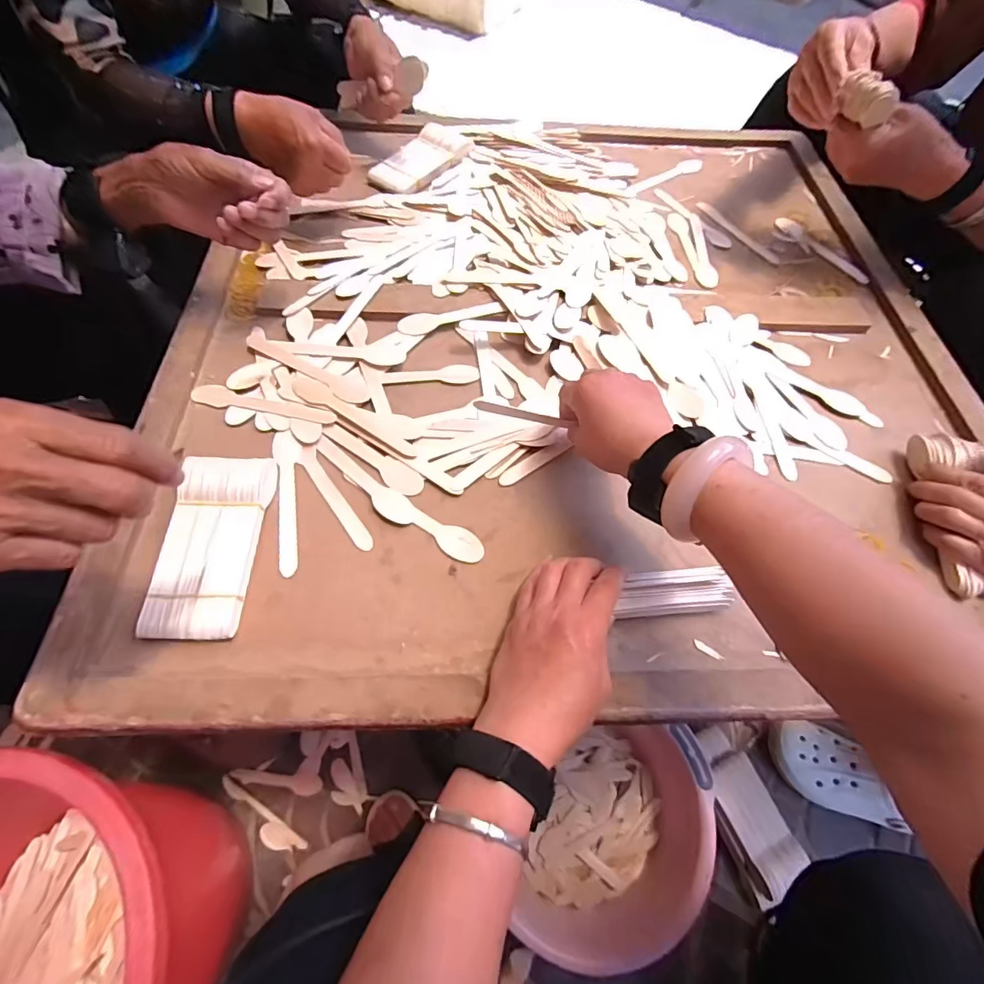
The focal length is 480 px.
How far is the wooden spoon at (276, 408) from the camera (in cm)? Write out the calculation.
Edges: (192, 390), (333, 423)
Actual span parallel to the image plane ≈ 14.8 cm
Span in pixels = √((333 - 192)² + (423 - 390)²) = 145 px
Distance = focal length × actual span / span in pixels = 480 × 14.8 / 145 = 49.0 cm
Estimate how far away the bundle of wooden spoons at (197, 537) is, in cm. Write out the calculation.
Edges: (233, 458), (182, 640)
Actual span parallel to the image plane ≈ 16.0 cm
Span in pixels = √((233 - 182)² + (640 - 458)²) = 189 px
Distance = focal length × actual span / span in pixels = 480 × 16.0 / 189 = 40.6 cm
